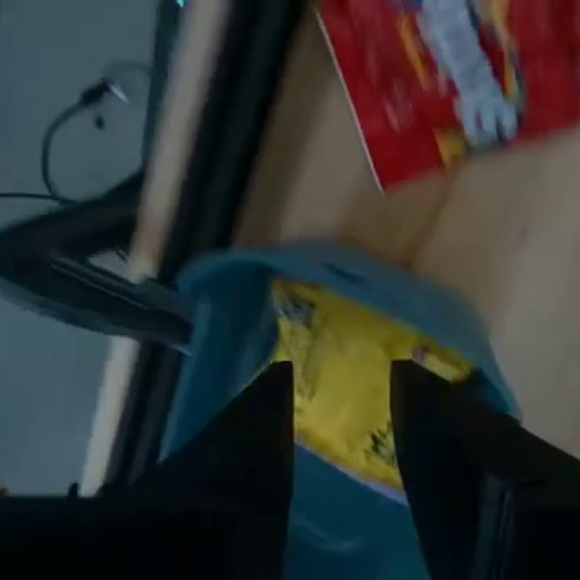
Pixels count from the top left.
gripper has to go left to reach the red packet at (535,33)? No.
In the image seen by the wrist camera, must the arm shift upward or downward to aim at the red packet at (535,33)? Up.
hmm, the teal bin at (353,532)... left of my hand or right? Right.
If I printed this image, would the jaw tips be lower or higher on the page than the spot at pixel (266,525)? Higher.
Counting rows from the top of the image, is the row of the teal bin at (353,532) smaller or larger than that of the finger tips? Larger.
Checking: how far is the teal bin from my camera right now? 9in.
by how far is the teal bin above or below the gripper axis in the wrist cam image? 5in down.
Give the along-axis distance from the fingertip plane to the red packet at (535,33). 2in.
